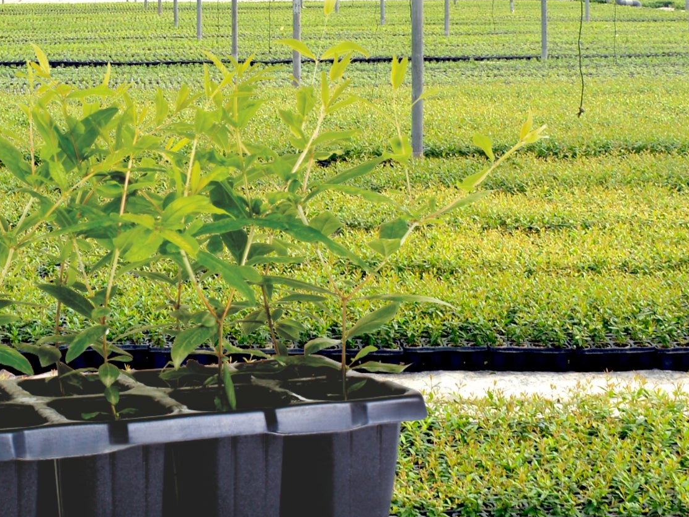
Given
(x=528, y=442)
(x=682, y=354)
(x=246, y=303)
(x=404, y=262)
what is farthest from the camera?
(x=404, y=262)

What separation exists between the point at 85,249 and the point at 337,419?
587 mm

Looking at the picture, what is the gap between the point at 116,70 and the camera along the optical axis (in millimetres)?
19751

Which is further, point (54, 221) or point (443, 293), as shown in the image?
point (443, 293)

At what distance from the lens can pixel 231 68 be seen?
2816 millimetres

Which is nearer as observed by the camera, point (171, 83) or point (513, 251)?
point (513, 251)

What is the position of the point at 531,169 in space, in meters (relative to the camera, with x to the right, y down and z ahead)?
(1.10, -0.54, 11.20)

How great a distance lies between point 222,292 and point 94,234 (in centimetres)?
367

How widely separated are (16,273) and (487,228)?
11.1 ft

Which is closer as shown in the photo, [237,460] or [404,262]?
[237,460]

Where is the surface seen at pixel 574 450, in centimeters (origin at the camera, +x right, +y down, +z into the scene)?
(52, 45, 431)

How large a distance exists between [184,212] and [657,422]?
2366 millimetres

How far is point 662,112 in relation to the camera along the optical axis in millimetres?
14443

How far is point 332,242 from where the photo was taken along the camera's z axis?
9.21ft

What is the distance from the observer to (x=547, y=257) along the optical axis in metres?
7.76

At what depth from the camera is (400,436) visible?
4.16m

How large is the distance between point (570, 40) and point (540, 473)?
22.0m

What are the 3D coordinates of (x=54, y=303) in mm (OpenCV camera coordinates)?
(-1026, 161, 6312)

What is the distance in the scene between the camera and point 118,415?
267cm

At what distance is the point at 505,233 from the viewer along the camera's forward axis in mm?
8704

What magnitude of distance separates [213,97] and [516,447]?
6.13 ft

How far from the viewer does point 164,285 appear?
6704mm

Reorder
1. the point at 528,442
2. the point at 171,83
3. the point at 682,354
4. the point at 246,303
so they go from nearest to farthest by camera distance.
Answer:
the point at 246,303 → the point at 528,442 → the point at 682,354 → the point at 171,83
